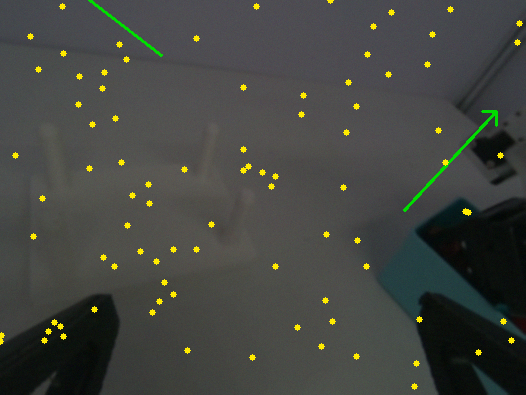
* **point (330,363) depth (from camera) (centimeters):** 24
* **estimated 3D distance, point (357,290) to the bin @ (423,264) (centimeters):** 6
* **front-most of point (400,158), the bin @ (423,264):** bin @ (423,264)
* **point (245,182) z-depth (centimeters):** 34
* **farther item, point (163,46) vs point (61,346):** point (163,46)
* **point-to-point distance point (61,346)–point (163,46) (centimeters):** 47
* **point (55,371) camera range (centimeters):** 7
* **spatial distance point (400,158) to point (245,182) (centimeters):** 26
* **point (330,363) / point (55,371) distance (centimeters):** 21
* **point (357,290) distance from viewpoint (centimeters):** 29
